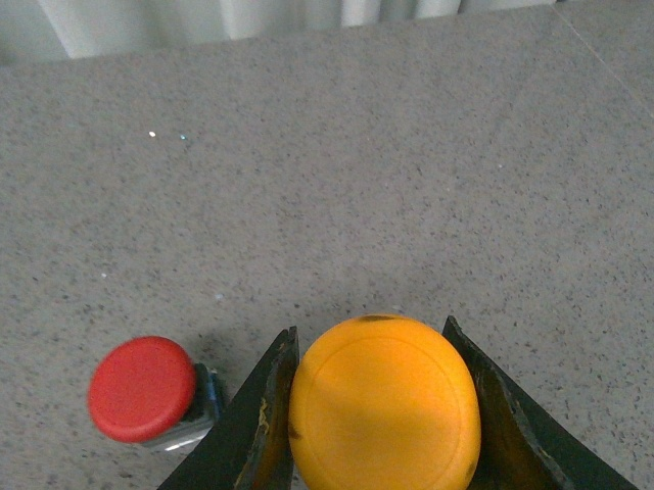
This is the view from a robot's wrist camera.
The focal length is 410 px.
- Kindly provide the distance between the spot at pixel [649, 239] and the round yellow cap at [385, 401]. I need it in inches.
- Around 11.7 inches.
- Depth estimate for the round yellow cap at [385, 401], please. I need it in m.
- 0.075 metres from the camera.
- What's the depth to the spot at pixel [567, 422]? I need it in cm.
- Roughly 21.4 centimetres from the viewpoint.
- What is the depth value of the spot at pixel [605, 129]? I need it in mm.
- That's 339 millimetres.
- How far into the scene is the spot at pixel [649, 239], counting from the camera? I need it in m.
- 0.279 metres from the camera.
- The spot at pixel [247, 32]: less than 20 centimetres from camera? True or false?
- False.
